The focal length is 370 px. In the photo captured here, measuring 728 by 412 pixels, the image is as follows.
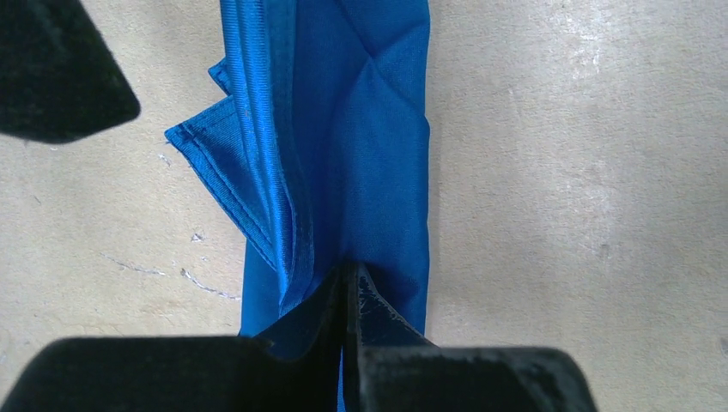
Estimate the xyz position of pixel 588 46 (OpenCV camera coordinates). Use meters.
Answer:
(0.074, -0.055, 0.123)

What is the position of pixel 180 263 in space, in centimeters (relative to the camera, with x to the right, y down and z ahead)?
(-8.9, 2.5, 17.2)

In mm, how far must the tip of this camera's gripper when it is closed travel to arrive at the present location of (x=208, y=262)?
70

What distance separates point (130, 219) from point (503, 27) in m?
0.18

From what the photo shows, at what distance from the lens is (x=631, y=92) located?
12.4cm

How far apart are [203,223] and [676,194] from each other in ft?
0.61

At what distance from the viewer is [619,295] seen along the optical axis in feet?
0.46

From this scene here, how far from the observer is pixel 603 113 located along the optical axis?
127mm

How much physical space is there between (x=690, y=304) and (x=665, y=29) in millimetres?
98

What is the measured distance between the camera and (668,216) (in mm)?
131

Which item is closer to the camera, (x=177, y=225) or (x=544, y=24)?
(x=544, y=24)

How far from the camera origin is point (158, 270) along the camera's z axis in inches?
6.91

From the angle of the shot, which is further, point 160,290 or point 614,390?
point 160,290

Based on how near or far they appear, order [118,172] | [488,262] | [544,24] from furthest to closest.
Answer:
[118,172] > [488,262] > [544,24]

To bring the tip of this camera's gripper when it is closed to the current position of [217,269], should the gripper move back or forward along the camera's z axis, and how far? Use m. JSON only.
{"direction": "forward", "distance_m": 0.021}

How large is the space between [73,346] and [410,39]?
127mm

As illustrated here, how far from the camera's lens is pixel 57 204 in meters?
0.18

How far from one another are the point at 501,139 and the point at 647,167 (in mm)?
51

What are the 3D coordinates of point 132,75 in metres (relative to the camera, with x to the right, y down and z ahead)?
(-0.101, -0.057, 0.156)

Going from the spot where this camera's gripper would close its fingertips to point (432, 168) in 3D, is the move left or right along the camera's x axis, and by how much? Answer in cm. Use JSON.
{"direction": "right", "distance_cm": 3.2}

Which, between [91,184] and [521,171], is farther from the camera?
[91,184]

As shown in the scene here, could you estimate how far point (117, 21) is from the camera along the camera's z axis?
15.2 cm

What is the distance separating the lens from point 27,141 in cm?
17.3

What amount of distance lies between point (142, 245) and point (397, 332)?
146 mm

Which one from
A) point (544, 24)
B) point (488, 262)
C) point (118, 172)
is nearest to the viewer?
point (544, 24)

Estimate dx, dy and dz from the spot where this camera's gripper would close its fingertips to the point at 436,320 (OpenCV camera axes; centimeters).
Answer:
(3.6, 2.2, 0.7)

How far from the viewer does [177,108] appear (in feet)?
0.51
